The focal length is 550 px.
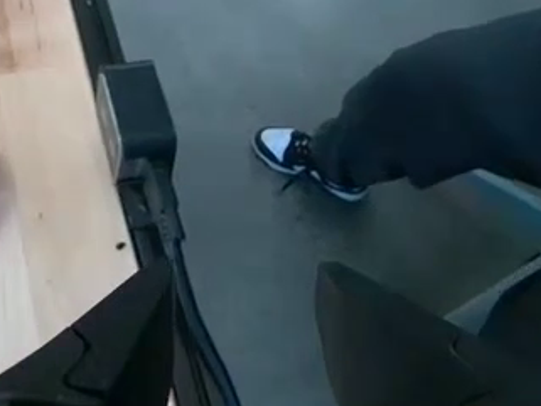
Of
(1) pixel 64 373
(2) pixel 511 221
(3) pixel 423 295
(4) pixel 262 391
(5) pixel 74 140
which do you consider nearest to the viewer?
(1) pixel 64 373

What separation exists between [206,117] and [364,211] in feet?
1.39

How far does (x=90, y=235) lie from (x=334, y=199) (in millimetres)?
1033

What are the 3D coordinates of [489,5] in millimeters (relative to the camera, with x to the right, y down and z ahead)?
(618, -565, 1647)

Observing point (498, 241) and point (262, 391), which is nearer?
point (262, 391)

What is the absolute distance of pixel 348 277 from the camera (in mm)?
97

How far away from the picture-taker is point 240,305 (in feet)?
3.69

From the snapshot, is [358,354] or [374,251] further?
[374,251]

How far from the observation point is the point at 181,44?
53.11 inches

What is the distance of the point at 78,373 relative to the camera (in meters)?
0.06

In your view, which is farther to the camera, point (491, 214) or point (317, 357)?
point (491, 214)

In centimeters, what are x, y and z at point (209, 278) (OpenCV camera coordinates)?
(-12.9, 15.8, 113.2)

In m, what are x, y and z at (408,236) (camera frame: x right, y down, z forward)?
(0.301, 0.075, 1.272)

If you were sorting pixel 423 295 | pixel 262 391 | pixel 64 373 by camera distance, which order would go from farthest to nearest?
pixel 423 295, pixel 262 391, pixel 64 373

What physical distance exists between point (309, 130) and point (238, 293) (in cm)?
44.0

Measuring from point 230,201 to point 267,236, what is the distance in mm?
113

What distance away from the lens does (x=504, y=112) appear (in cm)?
58.1

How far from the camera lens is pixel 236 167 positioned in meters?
1.25

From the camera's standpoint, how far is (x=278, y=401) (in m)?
1.07

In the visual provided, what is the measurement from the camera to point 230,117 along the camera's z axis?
1.30m

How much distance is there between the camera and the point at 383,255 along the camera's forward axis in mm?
1239

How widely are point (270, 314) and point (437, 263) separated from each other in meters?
0.40

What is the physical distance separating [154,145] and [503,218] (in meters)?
1.26
